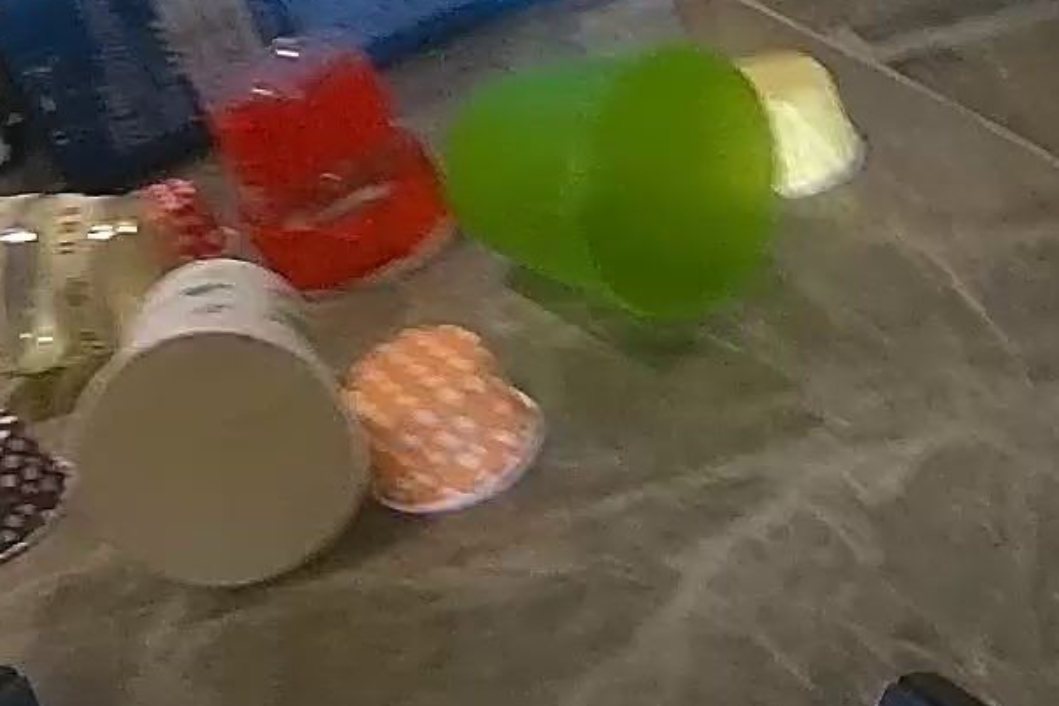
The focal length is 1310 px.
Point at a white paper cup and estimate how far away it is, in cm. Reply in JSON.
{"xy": [215, 448], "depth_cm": 31.5}
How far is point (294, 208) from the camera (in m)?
0.427
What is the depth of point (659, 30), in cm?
52.3
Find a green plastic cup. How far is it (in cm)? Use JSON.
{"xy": [626, 180], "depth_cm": 34.2}
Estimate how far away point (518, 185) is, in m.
0.356
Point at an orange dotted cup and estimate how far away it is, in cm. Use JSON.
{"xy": [450, 432], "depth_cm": 32.4}
